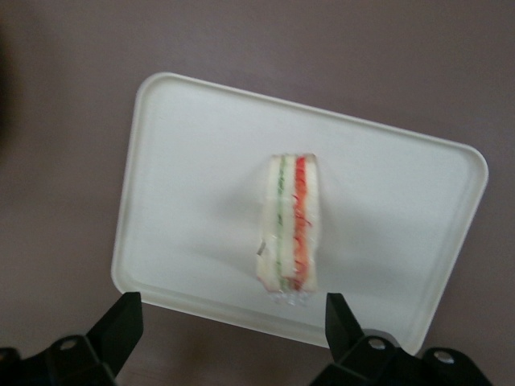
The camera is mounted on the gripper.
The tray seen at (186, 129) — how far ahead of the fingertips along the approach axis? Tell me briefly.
197 mm forward.
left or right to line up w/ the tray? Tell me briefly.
Left, as far as I can tell.
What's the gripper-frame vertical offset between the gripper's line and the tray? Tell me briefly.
About 95 mm up.
